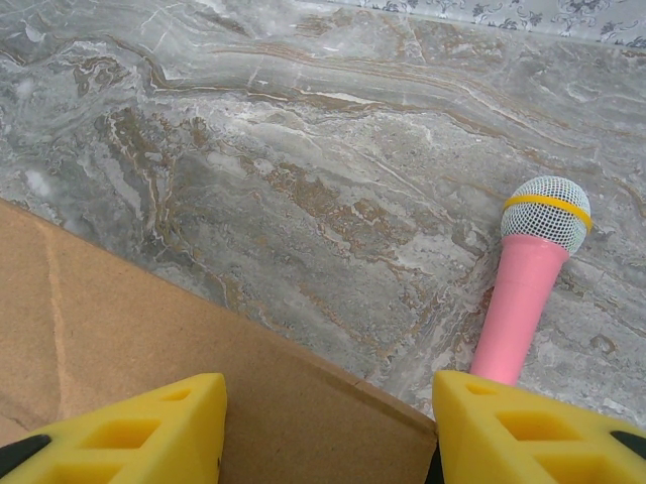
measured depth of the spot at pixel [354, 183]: 30 cm
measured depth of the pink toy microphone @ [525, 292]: 23 cm
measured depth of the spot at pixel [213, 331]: 10 cm
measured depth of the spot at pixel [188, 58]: 37 cm
